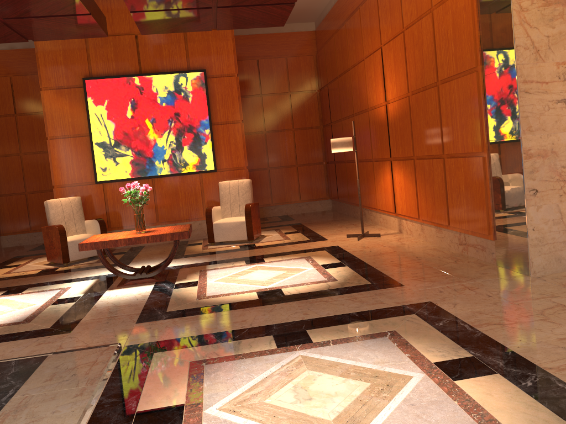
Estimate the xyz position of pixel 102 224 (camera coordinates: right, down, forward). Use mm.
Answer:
(-2769, 491, 7514)

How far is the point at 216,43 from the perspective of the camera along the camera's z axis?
8.32 meters

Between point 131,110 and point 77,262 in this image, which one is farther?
point 131,110

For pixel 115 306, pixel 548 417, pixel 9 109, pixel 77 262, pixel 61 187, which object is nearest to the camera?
pixel 548 417

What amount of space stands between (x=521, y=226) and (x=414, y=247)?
1.79 m

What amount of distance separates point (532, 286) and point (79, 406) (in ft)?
12.5

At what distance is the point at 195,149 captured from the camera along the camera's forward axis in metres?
8.28

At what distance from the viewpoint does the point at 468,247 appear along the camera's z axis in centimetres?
518

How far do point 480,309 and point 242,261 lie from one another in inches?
127

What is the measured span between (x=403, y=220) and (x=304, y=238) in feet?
4.91

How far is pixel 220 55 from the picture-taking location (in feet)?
27.3

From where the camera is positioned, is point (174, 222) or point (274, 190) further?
point (274, 190)

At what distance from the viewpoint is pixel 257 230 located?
7.75 m

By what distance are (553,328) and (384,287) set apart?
150 cm

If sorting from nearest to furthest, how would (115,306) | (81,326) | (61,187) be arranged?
1. (81,326)
2. (115,306)
3. (61,187)

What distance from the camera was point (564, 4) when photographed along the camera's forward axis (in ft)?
13.5

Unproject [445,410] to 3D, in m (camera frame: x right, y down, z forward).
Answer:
(0.73, 0.98, 2.20)

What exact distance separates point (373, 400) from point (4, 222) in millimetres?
9814

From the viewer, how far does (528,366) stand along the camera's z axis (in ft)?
8.34

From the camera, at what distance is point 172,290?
4977 mm

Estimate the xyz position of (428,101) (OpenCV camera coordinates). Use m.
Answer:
(1.67, -1.05, 5.64)

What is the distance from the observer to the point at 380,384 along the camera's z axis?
251 centimetres

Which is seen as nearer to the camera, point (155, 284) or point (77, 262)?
point (155, 284)
